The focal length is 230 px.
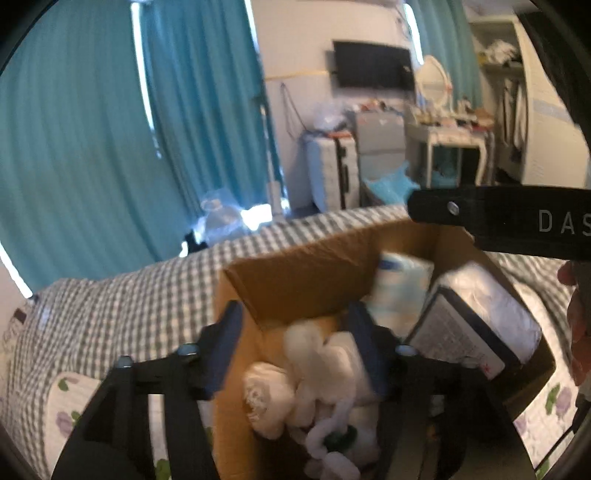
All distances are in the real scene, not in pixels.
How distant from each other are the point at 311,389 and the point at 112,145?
4.757ft

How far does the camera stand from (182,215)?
1.765 meters

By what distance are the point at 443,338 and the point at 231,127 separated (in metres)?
1.906

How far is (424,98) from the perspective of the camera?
4.723 feet

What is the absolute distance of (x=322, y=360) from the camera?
138mm

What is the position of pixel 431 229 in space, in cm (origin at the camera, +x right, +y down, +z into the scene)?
(13.5, -1.8, 19.3)

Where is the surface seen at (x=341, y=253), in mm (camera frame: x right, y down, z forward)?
(42, 5, 193)

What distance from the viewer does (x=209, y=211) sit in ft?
4.177

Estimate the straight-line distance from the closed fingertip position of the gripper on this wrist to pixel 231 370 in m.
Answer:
0.061

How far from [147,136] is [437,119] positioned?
230.5cm

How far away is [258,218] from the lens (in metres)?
1.957

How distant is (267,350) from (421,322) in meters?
0.156

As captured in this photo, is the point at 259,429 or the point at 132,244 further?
the point at 132,244

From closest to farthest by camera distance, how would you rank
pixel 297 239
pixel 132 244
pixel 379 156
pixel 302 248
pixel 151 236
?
pixel 302 248, pixel 297 239, pixel 132 244, pixel 151 236, pixel 379 156

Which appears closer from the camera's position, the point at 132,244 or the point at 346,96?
the point at 132,244

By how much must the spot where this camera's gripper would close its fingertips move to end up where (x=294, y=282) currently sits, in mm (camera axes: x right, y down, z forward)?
(2, -4, 70)

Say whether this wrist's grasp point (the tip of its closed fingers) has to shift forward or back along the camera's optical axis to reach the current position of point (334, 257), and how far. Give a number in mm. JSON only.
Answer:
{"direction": "forward", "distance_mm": 63}

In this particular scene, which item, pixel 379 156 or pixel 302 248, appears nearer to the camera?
pixel 302 248

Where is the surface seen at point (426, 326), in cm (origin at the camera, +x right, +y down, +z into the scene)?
(9.2, 5.3, 13.0)

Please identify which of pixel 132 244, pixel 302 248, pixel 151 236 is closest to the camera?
pixel 302 248

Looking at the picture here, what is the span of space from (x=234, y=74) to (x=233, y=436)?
2.013m

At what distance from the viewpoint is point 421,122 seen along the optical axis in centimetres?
143.0

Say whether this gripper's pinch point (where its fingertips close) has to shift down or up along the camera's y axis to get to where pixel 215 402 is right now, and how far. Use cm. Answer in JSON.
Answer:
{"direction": "down", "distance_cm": 4.8}

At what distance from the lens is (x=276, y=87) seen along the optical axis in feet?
4.743

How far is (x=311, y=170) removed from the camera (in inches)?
67.30

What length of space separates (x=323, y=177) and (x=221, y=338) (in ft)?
4.954

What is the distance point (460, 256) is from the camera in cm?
17.2
